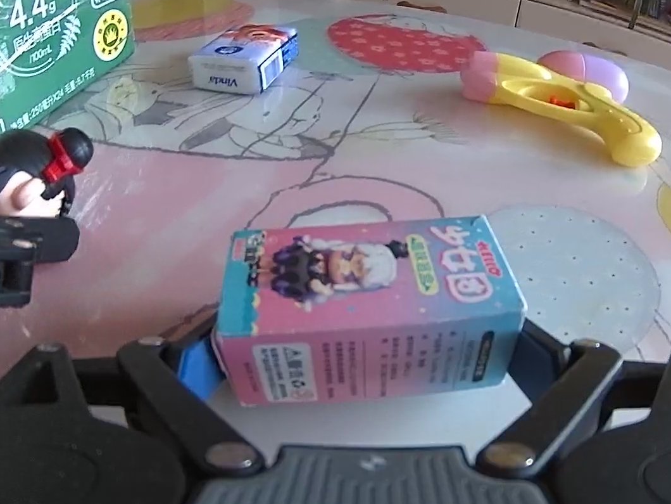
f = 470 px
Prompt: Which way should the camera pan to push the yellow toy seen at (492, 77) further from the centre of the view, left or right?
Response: left

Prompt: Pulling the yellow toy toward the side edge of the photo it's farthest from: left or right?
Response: left

